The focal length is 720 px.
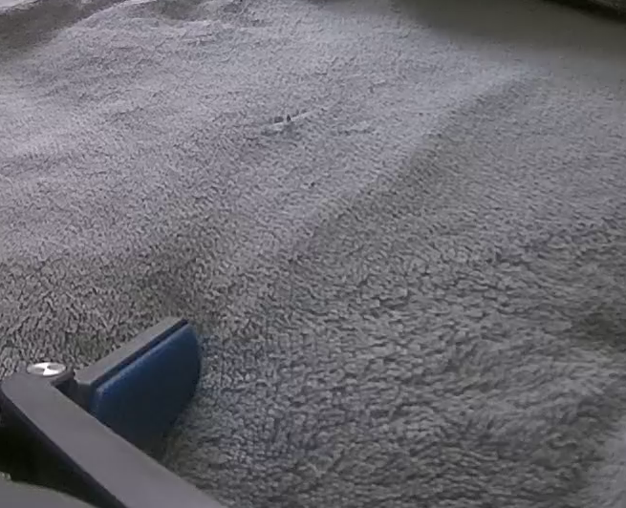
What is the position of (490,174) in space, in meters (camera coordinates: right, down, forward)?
(0.046, -0.021, 0.179)

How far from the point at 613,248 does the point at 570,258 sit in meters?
0.011

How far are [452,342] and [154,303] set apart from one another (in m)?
0.068

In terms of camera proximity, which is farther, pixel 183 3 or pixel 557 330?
pixel 183 3

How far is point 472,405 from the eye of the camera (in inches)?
5.07

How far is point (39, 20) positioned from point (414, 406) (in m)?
0.272

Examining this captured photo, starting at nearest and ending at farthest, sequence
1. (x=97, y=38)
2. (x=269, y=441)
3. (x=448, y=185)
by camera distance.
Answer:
(x=269, y=441) < (x=448, y=185) < (x=97, y=38)

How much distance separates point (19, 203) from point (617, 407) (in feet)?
0.551

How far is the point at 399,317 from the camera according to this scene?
0.484ft

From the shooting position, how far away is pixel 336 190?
182 mm

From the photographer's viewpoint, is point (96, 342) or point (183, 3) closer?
point (96, 342)

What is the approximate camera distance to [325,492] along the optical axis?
0.395 feet

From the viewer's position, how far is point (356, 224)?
0.171 meters

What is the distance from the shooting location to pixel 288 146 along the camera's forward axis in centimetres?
20.1

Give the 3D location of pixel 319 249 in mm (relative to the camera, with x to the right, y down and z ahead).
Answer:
(2, -1, 166)

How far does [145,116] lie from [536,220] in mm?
131

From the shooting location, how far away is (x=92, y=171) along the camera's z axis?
204 mm

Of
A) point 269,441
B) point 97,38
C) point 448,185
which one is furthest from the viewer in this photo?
point 97,38

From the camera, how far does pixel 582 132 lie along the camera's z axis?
188 millimetres

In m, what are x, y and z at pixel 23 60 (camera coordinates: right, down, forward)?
(-0.128, -0.078, 0.278)

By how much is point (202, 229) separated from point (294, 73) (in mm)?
83

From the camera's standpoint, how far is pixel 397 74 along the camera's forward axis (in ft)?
0.737
